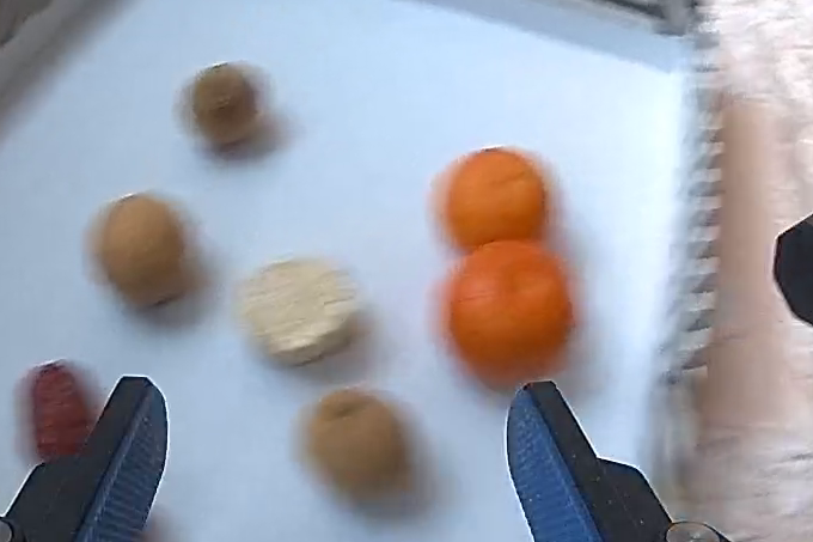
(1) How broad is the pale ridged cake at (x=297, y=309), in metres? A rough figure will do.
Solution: 0.03 metres
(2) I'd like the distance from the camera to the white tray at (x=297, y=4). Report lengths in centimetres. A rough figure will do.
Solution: 27 centimetres
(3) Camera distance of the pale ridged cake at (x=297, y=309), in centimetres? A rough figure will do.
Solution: 17 centimetres
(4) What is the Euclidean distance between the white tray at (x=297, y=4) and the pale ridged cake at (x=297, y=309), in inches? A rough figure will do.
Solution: 6 inches
